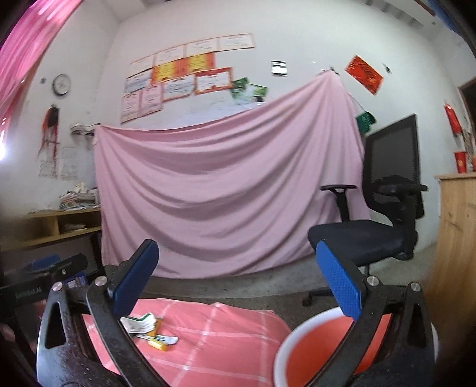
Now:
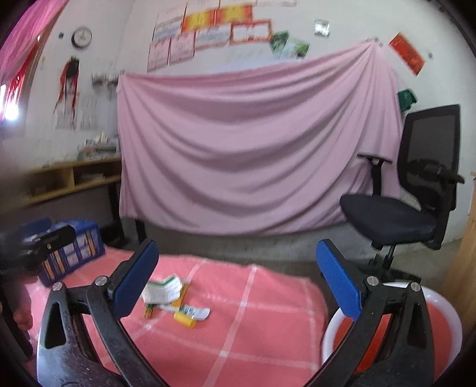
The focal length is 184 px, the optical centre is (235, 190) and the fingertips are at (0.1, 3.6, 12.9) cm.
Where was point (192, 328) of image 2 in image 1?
[162, 351]
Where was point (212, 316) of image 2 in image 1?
[179, 342]
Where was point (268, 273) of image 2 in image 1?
[229, 308]
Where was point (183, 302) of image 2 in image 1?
[156, 332]
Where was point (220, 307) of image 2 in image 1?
[186, 336]
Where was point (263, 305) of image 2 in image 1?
[222, 333]
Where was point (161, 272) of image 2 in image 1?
[139, 311]
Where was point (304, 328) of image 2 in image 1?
[256, 349]
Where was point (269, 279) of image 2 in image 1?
[229, 313]
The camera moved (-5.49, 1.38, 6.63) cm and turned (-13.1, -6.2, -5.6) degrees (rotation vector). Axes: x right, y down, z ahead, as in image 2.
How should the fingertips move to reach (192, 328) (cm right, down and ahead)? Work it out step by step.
In image 1: (162, 351)
Lens distortion: too large to triangulate
Depth ≈ 17.6 cm
Right of the camera ≈ -5.4 cm
Down from the camera ≈ 17.3 cm
Offset = (right, down, depth) − fingertips = (-5.4, 17.3, 17.6) − (0.1, 3.6, 12.9) = (-5.5, 13.7, 4.7) cm
Would closing now pinch that exact spot? no
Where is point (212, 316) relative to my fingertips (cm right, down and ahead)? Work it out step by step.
In image 1: (179, 342)
Lens distortion: too large to triangulate
Depth ≈ 20.2 cm
Right of the camera ≈ -3.0 cm
Down from the camera ≈ 17.0 cm
Offset = (right, down, depth) − fingertips = (-3.0, 17.0, 20.2) − (0.1, 3.6, 12.9) = (-3.1, 13.4, 7.3) cm
Would closing now pinch that exact spot? no
